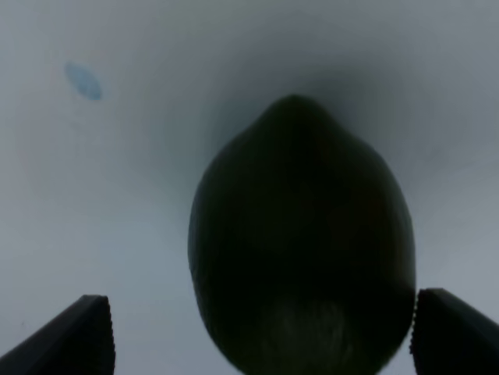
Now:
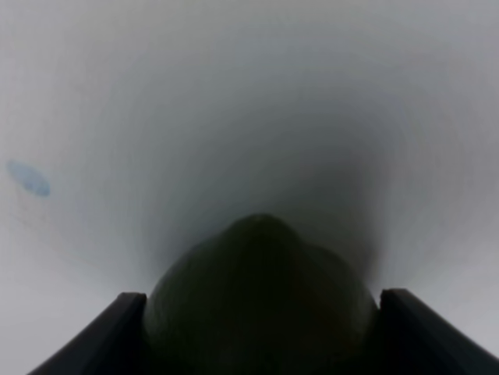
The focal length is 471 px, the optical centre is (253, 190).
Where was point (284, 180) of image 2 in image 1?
[305, 84]
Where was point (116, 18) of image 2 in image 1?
out of view
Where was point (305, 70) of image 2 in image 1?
out of view
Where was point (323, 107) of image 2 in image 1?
[340, 12]
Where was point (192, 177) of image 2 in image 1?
[223, 83]
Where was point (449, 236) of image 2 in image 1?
[447, 138]
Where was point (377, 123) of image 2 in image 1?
[386, 27]
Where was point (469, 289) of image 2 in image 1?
[465, 191]
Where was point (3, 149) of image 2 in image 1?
[58, 55]
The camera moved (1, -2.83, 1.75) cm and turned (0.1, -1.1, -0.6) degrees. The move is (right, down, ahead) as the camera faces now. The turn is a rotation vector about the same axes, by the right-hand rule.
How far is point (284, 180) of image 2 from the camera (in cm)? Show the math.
Same point in image 1: (305, 84)
Lens distortion: small
Without the rotation = (305, 84) rotated by (-0.1, 1.1, 0.6) degrees = (315, 85)
Shift in y = 85 - 180 = -95 px
Pixels from centre = 85 - 190 = -105 px
Depth = (focal length × move down - pixels from centre × move ahead) / shift = (471 × (-2.83) - (-105) × 1.75) / (-95) = (-1332.93 - (-183.75)) / (-95) = -1149.18 / (-95) = 12.1 cm
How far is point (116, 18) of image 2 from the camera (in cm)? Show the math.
Same point in image 1: out of view, so can't triangulate
Depth by eye ≈ 10.2 cm
